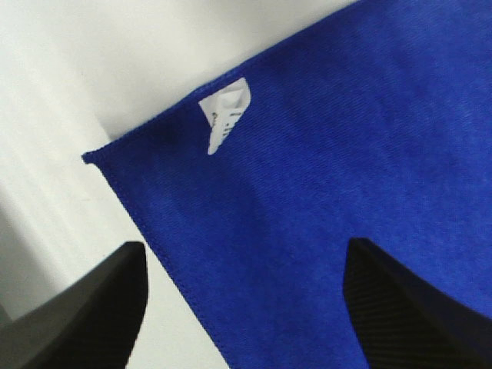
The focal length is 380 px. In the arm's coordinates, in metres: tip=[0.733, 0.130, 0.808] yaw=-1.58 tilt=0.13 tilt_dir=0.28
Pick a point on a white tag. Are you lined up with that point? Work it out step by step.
White tag: at (224, 107)
Where the gripper would land: (247, 195)
Gap right in the picture ~ -0.012 m
Gap up in the picture ~ 0.045 m
Picture right, in the arm's axes = (cos(yaw), sin(yaw)) = (cos(-1.58), sin(-1.58)) = (-0.009, -1.000)
Picture up, in the arm's axes = (-sin(yaw), cos(yaw)) = (1.000, -0.009)
Move = gap right * picture right + gap up * picture up = -0.012 * (-0.009, -1.000) + 0.045 * (1.000, -0.009) = (0.045, 0.012) m
New position = tip + move = (0.733, 0.130) + (0.045, 0.012) = (0.778, 0.142) m
Length of the move = sqrt(0.045**2 + 0.012**2) = 0.047 m
Lined up (within 0.02 m)? 0.047 >= 0.02, so no
